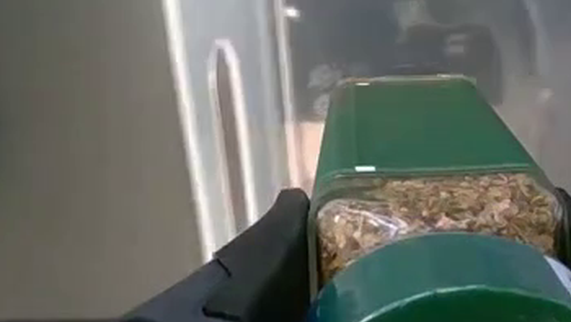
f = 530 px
Is the spot at pixel (358,208) further back in the scene than the spot at pixel (274,53)?
no
The spot at pixel (413,31) is how far from the camera? Answer in a sentence.
I'd estimate 6.6 in.
Where along the depth axis is the spot at pixel (87,165), counting from the camera? Answer in a sentence.
The spot at pixel (87,165) sits about 7.4 in away.
Find which of the spot at pixel (95,149) and the spot at pixel (550,270) lies farther from the camera. Tell me briefly.
the spot at pixel (95,149)
In this picture, how far from the camera is the spot at pixel (318,247)? Answer in a sentence.
That's 3.3 in.
